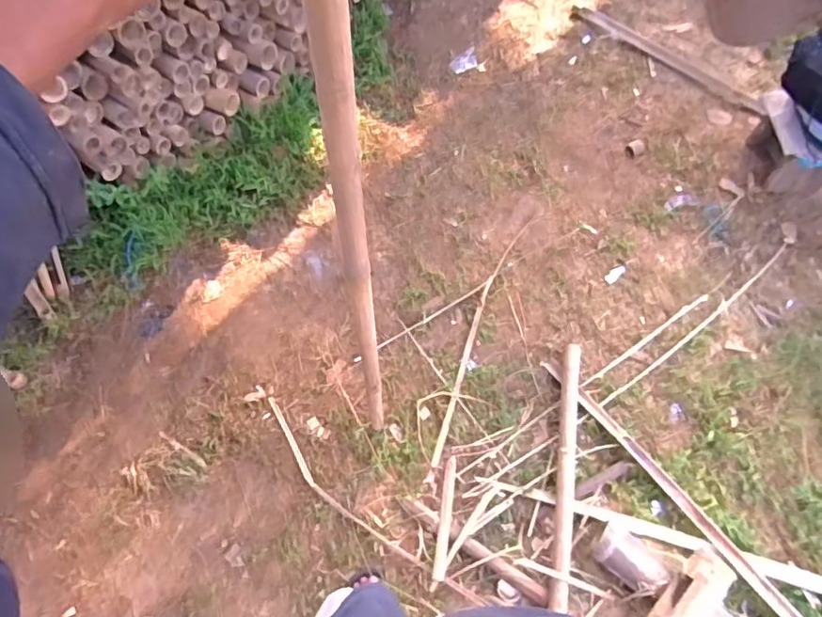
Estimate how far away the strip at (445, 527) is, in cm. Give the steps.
Edge pixels: (453, 455), (438, 584)
True span ≈ 33.9 cm
Span in pixels = √((453 - 438)² + (584 - 455)²) = 130 px
Focal length ≈ 570 px
Depth = focal length · true span / span in pixels = 570 · 33.9 / 130 = 148.6 cm
